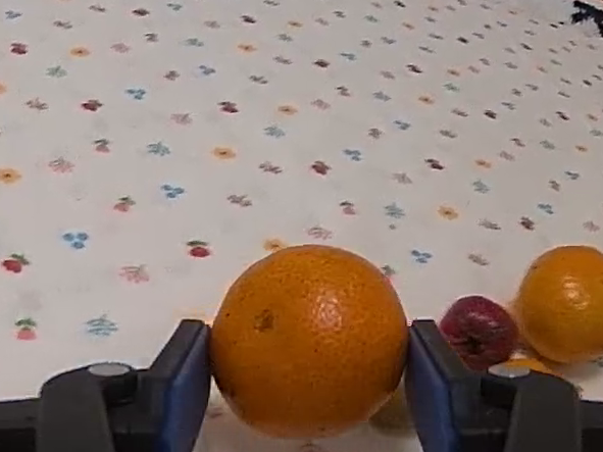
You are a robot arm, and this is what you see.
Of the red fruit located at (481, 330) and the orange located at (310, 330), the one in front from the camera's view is the orange.
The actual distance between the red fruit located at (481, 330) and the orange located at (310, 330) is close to 9.2 cm.
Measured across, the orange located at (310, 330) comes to 3.8 cm.
